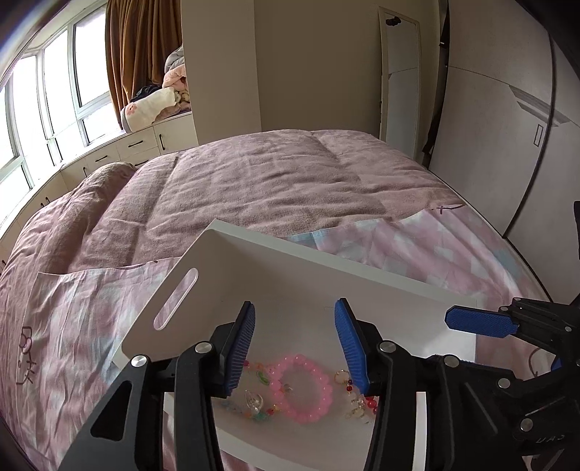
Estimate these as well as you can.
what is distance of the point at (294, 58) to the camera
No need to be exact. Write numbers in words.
ninety-two centimetres
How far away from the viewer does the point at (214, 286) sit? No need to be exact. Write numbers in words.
twenty-six centimetres
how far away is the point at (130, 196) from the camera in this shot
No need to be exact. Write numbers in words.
forty-six centimetres
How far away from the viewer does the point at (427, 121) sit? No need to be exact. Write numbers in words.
one hundred thirty-four centimetres
